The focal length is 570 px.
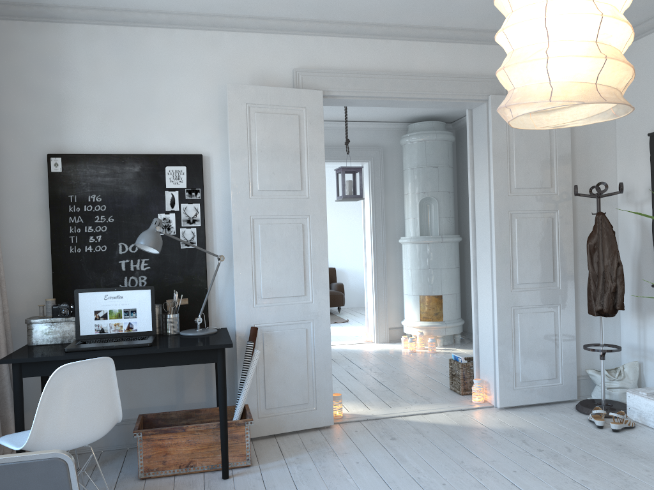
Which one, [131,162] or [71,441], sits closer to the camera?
[71,441]

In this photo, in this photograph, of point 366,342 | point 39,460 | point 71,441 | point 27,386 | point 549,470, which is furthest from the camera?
point 366,342

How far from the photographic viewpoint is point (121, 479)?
10.5 feet

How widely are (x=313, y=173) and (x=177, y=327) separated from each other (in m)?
1.36

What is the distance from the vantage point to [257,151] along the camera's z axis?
3.74 metres

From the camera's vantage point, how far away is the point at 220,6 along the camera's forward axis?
11.8 feet

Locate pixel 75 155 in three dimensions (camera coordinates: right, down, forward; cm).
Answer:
(-159, -63, 358)

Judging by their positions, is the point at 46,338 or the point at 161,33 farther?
the point at 161,33

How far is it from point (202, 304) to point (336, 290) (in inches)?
267

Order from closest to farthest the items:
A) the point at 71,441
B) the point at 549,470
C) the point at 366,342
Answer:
the point at 71,441
the point at 549,470
the point at 366,342

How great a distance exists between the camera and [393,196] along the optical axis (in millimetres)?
7306

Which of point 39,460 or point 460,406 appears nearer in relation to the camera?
point 39,460

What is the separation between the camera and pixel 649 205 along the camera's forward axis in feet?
13.8

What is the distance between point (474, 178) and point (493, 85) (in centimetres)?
72

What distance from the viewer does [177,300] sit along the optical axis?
11.7 ft

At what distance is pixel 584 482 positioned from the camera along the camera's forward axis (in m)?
2.95

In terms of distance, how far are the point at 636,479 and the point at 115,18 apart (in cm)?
405

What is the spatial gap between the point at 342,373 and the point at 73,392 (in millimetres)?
3467

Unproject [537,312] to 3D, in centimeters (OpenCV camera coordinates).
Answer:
(159, 44, 429)

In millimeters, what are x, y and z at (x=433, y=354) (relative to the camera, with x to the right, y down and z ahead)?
(1201, 1120, 6398)

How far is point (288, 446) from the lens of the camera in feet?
11.9

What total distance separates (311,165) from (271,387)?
1.53 meters

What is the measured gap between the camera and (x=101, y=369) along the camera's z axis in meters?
2.51
